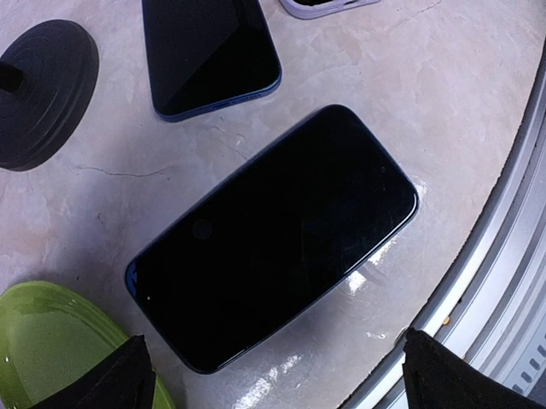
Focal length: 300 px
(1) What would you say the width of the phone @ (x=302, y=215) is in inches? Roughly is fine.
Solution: 3 in
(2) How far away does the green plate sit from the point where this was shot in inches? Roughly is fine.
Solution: 5 in
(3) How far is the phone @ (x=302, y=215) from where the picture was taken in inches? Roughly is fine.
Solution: 6 in
